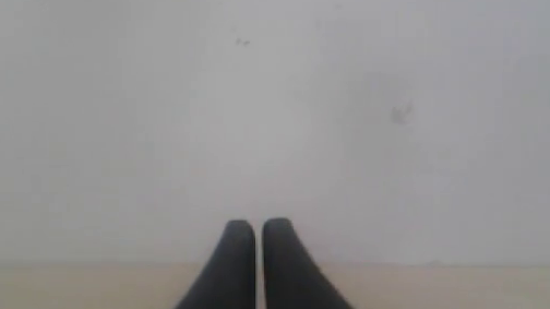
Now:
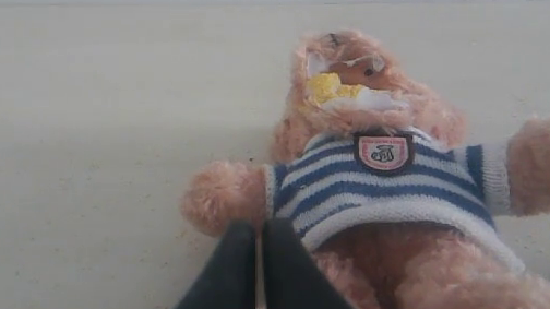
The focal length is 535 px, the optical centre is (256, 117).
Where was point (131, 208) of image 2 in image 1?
out of view
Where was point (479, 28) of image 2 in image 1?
[376, 297]
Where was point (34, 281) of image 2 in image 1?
out of view
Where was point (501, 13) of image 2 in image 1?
[394, 279]
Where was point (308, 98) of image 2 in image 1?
out of view
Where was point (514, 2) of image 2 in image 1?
[405, 267]
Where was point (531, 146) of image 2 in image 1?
out of view
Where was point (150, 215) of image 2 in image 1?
out of view
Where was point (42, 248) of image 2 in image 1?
out of view
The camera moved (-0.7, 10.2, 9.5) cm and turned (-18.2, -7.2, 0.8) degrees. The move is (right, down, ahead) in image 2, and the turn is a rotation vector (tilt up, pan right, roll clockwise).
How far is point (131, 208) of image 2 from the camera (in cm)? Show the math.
In image 1: out of view, so can't triangulate
Depth ≈ 37.3 cm
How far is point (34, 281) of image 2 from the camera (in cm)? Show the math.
In image 1: out of view, so can't triangulate
Depth ≈ 32.3 cm
